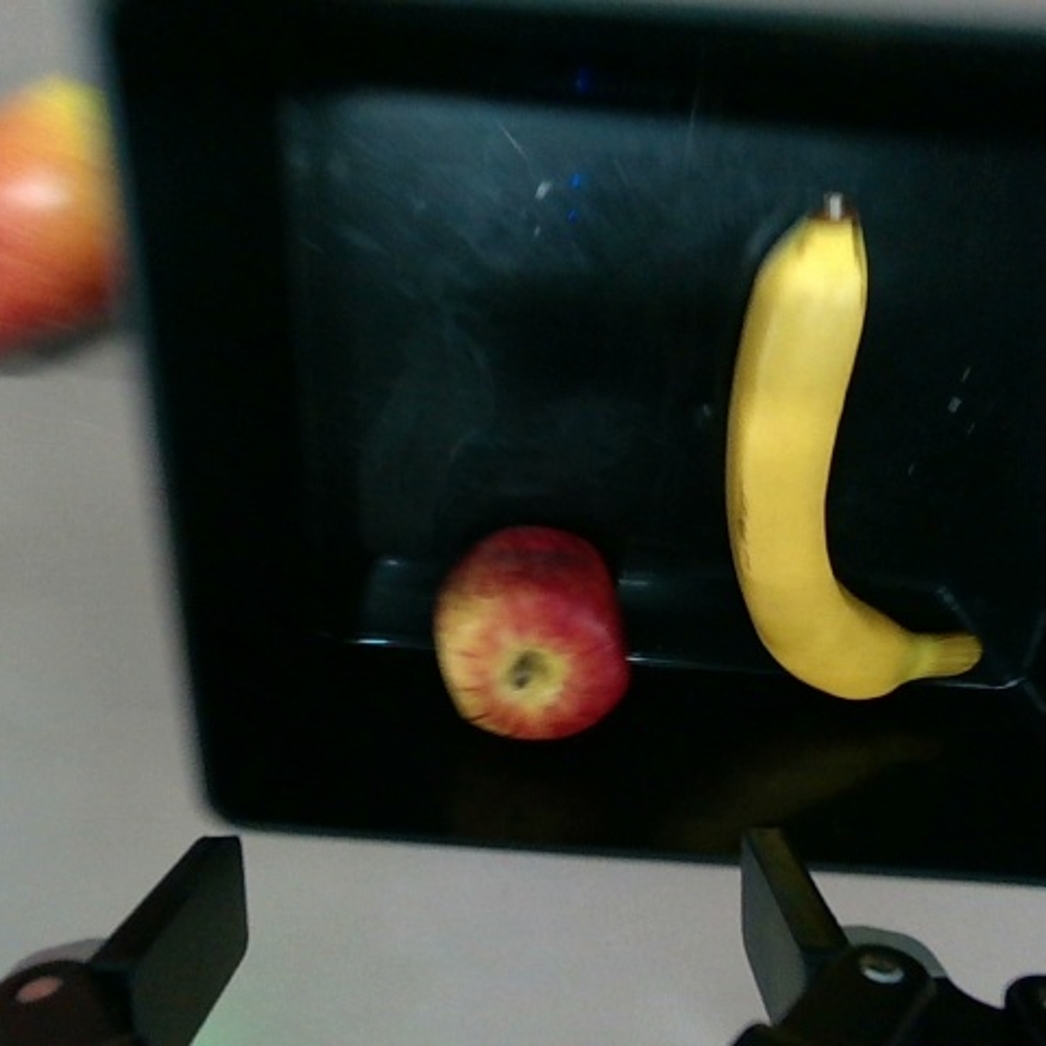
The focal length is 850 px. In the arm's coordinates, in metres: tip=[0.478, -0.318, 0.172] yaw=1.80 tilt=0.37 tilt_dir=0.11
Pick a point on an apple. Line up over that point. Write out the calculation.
Apple: pixel (528, 619)
Going straight down, the gripper lands at: (543, 487)
Gap right in the picture ≈ -0.002 m
Gap up in the picture ≈ -0.022 m
Picture right, in the arm's axes = (cos(yaw), sin(yaw)) = (cos(1.80), sin(1.80)) = (-0.227, 0.974)
Picture up, in the arm's axes = (-sin(yaw), cos(yaw)) = (-0.974, -0.227)
Move = gap right × picture right + gap up × picture up = -0.002 × (-0.227, 0.974) + (-0.022) × (-0.974, -0.227) = (0.022, 0.003) m
Target = tip + move = (0.478, -0.318) + (0.022, 0.003) = (0.500, -0.315) m
Length of the move = √(0.022² + 0.003²) = 0.022 m
Lined up before moving (within 0.02 m)? 0.022 ≥ 0.02, so no
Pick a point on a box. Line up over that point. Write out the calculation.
Box: pixel (449, 240)
Going straight down, the gripper lands at: (543, 487)
Gap right in the picture ≈ -0.030 m
Gap up in the picture ≈ 0.091 m
Picture right, in the arm's axes = (cos(yaw), sin(yaw)) = (cos(1.80), sin(1.80)) = (-0.227, 0.974)
Picture up, in the arm's axes = (-sin(yaw), cos(yaw)) = (-0.974, -0.227)
Move = gap right × picture right + gap up × picture up = -0.030 × (-0.227, 0.974) + 0.091 × (-0.974, -0.227) = (-0.082, -0.050) m
Target = tip + move = (0.478, -0.318) + (-0.082, -0.050) = (0.396, -0.368) m
Length of the move = √((-0.082)² + (-0.050)²) = 0.096 m
Lined up before moving (within 0.02 m)? 0.096 ≥ 0.02, so no
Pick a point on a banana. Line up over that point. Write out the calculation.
Banana: pixel (803, 321)
Going straight down, the gripper lands at: (543, 487)
Gap right in the picture ≈ 0.085 m
Gap up in the picture ≈ 0.070 m
Picture right, in the arm's axes = (cos(yaw), sin(yaw)) = (cos(1.80), sin(1.80)) = (-0.227, 0.974)
Picture up, in the arm's axes = (-sin(yaw), cos(yaw)) = (-0.974, -0.227)
Move = gap right × picture right + gap up × picture up = 0.085 × (-0.227, 0.974) + 0.070 × (-0.974, -0.227) = (-0.087, 0.067) m
Target = tip + move = (0.478, -0.318) + (-0.087, 0.067) = (0.391, -0.251) m
Length of the move = √((-0.087)² + 0.067²) = 0.110 m
Lined up before moving (within 0.02 m)? 0.110 ≥ 0.02, so no
